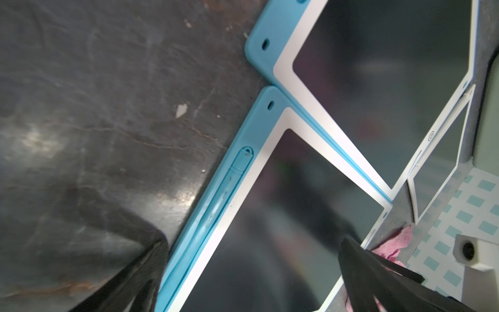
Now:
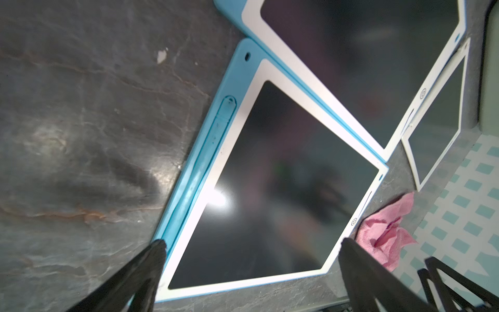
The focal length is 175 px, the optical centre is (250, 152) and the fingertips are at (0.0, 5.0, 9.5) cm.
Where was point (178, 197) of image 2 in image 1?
[179, 256]
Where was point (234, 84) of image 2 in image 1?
[253, 133]
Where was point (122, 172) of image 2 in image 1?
[121, 236]
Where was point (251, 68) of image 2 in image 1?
[273, 117]
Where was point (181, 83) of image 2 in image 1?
[199, 137]
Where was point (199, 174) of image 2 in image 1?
[205, 229]
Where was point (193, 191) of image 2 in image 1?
[196, 248]
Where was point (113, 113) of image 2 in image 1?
[119, 173]
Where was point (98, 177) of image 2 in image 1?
[92, 244]
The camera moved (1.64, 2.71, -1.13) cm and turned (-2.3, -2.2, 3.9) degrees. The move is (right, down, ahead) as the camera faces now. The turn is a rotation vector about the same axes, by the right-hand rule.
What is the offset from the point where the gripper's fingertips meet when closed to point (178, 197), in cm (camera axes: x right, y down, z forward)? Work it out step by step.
Same point in image 1: (179, 256)
Lens distortion: small
With the camera's turn undone = (179, 256) rotated by (2.3, 2.2, -3.9) degrees = (195, 250)
Disparity in y = 250 - 197 = 53 px
Pixels from centre = 250 - 152 = 98 px
Depth = (focal length * move down - pixels from centre * move ahead) / disparity = (175 * 2.71 - 98 * (-1.13)) / 53 = (474.25 - (-110.74)) / 53 = 584.99 / 53 = 11.0 cm
Right of the camera = (x - centre x) * depth / focal length = (178 - 250) * 11.0 / 175 = -4.5 cm
Down from the camera = (y - centre y) * depth / focal length = (197 - 152) * 11.0 / 175 = 2.8 cm
From the fingertips = (right, down, depth) - fingertips = (-4.5, 2.8, 11.0) - (0.0, 5.0, 9.5) = (-4.5, -2.2, 1.5) cm
Between the fingers? no
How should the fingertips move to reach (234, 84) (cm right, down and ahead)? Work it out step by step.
Same point in image 1: (253, 133)
Lens distortion: small
With the camera's turn undone = (253, 133) rotated by (2.3, 2.2, -3.9) degrees = (258, 125)
Disparity in y = 125 - 84 = 41 px
Pixels from centre = 125 - 152 = -27 px
Depth = (focal length * move down - pixels from centre * move ahead) / disparity = (175 * 2.71 - (-27) * (-1.13)) / 41 = (474.25 - 30.51) / 41 = 443.74 / 41 = 10.8 cm
Right of the camera ≈ -1.0 cm
Down from the camera ≈ -3.9 cm
From the fingertips = (right, down, depth) - fingertips = (-1.0, -3.9, 10.8) - (0.0, 5.0, 9.5) = (-1.0, -8.9, 1.3) cm
Between the fingers? no
